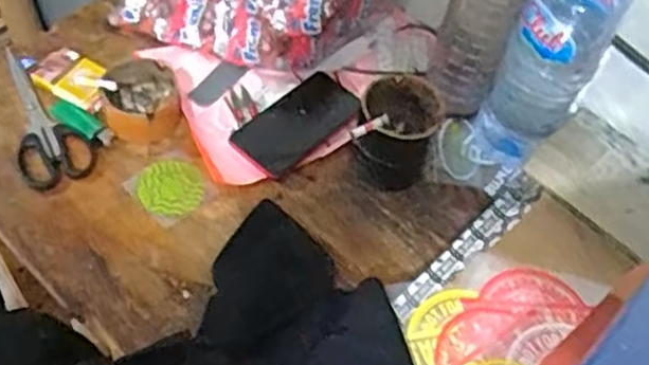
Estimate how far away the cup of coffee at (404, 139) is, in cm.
80.0
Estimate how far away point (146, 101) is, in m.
0.812
